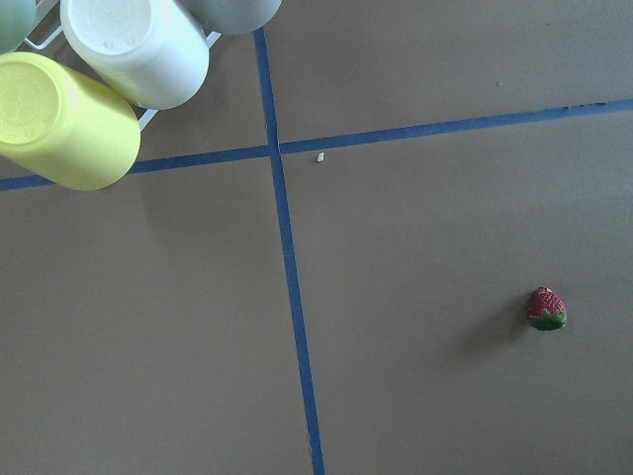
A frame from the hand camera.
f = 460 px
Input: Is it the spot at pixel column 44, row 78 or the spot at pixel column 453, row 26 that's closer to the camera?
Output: spot at pixel column 44, row 78
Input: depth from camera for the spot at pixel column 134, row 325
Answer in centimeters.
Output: 39.2
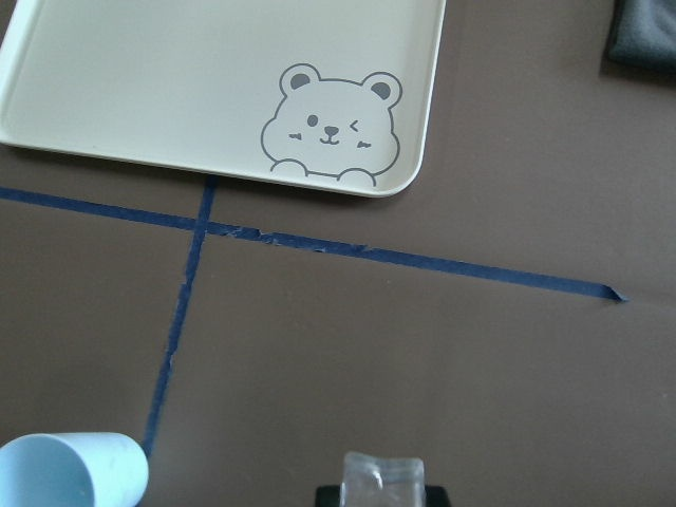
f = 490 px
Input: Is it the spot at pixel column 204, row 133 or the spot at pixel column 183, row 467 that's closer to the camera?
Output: spot at pixel column 183, row 467
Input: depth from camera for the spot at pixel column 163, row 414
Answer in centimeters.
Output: 36.2
